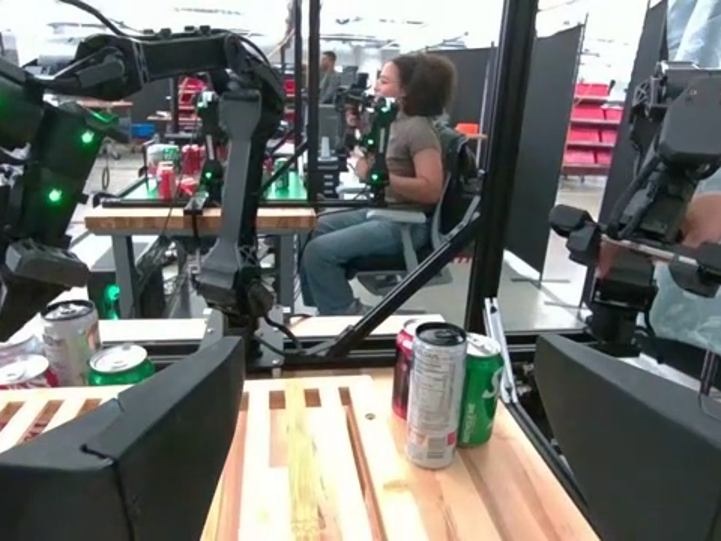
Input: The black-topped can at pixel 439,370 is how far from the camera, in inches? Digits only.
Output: 19.9
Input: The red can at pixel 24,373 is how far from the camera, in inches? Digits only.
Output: 19.1
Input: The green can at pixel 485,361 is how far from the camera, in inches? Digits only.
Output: 21.6
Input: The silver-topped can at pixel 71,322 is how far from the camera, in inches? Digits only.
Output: 21.1
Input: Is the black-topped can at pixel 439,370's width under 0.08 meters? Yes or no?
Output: yes
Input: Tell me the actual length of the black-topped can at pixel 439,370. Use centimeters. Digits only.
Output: 16.4
